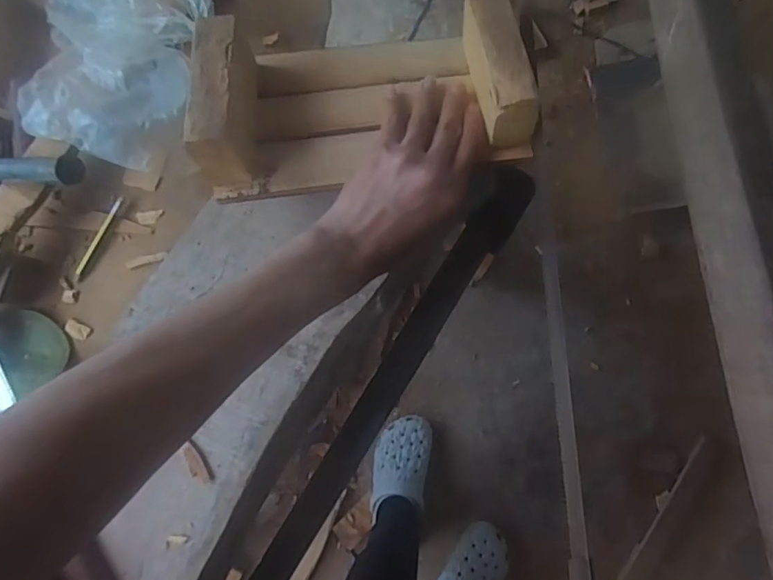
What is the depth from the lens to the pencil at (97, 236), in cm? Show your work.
Edges: (122, 197), (72, 282)
Real size across the line of sight ~ 9.7 cm
Apparent size = sqrt((122 - 72)**2 + (282 - 197)**2) = 99 px
Focal length ~ 520 px
Depth = focal length * real size / apparent size = 520 * 9.7 / 99 = 50.9 cm
